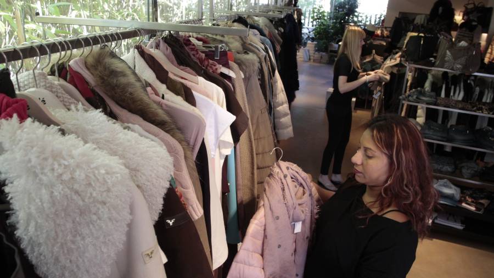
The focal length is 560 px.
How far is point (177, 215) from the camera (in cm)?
231.0
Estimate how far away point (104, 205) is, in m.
2.064
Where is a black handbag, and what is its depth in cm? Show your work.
Position in the image: (420, 47)
Endpoints: (405, 55), (438, 38)
Size in pixels = sqrt((438 - 405)^2 + (55 - 38)^2) = 37 px
Physical size ≈ 32.7 cm
Distance = focal length * physical size / size in pixels = 560 * 32.7 / 37 = 494.9 cm
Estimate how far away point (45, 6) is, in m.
2.716
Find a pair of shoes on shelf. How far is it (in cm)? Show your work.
Position in the image: (461, 135)
Endpoints: (448, 131), (475, 141)
Size in pixels = sqrt((475 - 448)^2 + (141 - 131)^2) = 29 px
Physical size ≈ 24.0 cm
Distance = focal length * physical size / size in pixels = 560 * 24.0 / 29 = 463.4 cm
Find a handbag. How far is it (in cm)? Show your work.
Position in the image: (460, 57)
Endpoints: (437, 57), (481, 57)
Size in pixels = 481 - 437 = 44 px
Physical size ≈ 34.3 cm
Distance = focal length * physical size / size in pixels = 560 * 34.3 / 44 = 436.5 cm
